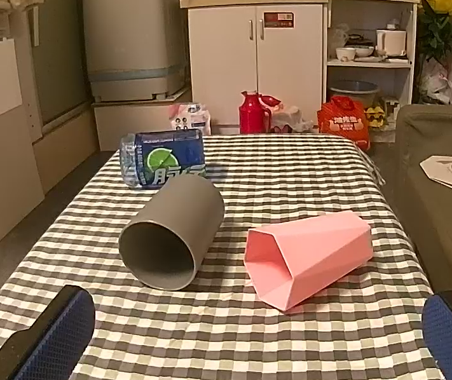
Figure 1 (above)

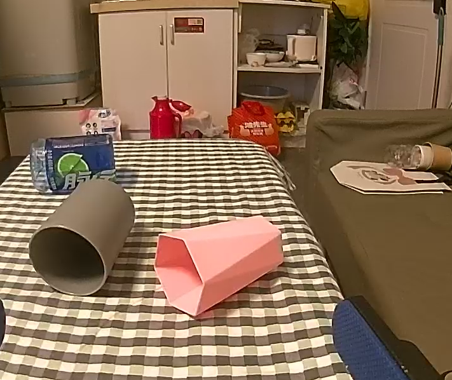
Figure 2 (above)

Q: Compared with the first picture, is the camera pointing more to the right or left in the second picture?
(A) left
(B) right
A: B
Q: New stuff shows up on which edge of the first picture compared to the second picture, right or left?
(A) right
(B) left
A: B
